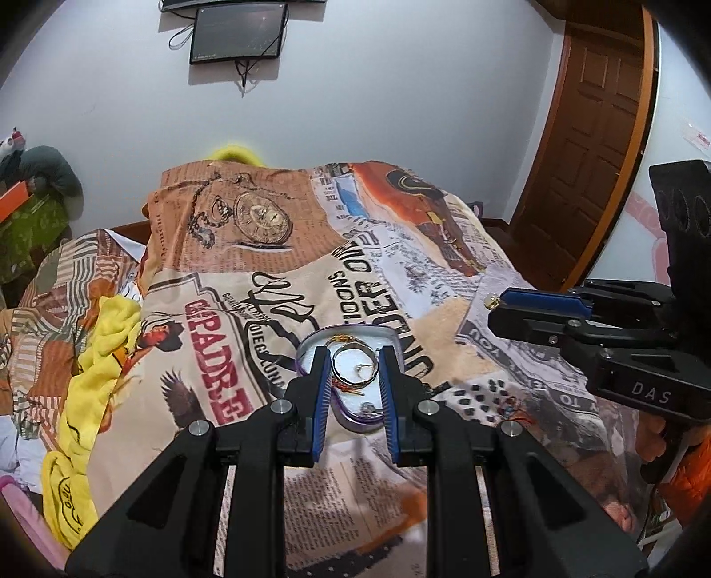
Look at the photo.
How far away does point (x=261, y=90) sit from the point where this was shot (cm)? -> 94.8
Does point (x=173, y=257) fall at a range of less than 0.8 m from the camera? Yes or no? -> yes
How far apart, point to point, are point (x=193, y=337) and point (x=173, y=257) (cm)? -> 20.8
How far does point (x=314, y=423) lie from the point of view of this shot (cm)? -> 7.5
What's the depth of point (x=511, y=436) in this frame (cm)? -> 6.0
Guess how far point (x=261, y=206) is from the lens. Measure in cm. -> 52.3
